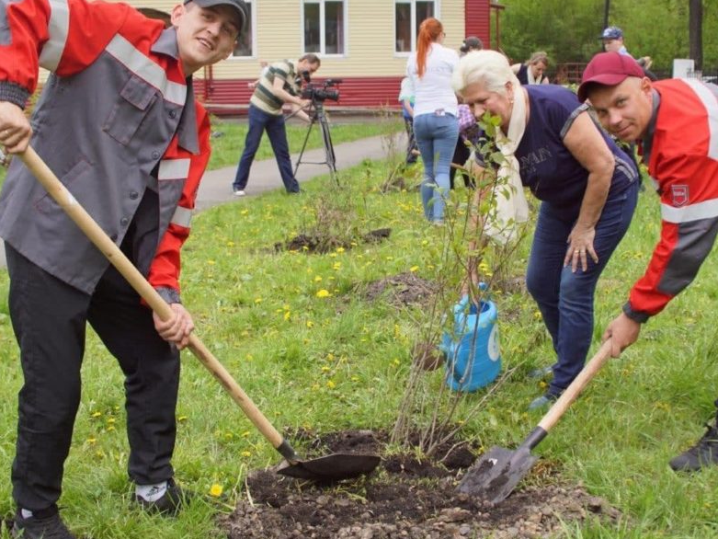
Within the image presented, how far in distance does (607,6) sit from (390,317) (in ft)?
105

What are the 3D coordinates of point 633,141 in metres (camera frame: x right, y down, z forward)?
(1.02, -0.47, 3.75)

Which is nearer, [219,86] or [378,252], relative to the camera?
[378,252]

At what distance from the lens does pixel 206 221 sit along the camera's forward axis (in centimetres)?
1008

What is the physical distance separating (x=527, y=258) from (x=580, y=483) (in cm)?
344

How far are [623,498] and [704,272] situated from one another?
151 inches

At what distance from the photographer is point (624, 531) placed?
10.7ft

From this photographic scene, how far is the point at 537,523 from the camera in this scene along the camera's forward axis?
342 centimetres

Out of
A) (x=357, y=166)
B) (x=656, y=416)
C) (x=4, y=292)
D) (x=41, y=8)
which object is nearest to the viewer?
(x=41, y=8)

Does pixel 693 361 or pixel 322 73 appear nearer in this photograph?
pixel 693 361

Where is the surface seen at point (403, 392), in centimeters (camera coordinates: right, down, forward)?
(20, 57, 472)

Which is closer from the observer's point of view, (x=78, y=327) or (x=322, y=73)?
(x=78, y=327)

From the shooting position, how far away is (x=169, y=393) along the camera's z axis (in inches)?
142

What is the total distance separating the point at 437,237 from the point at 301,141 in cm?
1485

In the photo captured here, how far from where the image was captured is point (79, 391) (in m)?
3.38

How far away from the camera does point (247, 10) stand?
3.47 meters

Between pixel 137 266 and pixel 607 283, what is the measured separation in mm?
4215

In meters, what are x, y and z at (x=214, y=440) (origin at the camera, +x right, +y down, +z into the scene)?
(-0.61, 0.72, 4.32)

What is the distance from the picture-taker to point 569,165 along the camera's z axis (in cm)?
434

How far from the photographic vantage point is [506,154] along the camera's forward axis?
13.2ft

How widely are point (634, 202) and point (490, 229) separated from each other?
885 millimetres

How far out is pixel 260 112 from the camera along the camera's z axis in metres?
11.6

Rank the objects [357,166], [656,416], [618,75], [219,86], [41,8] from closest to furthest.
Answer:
[41,8]
[618,75]
[656,416]
[357,166]
[219,86]
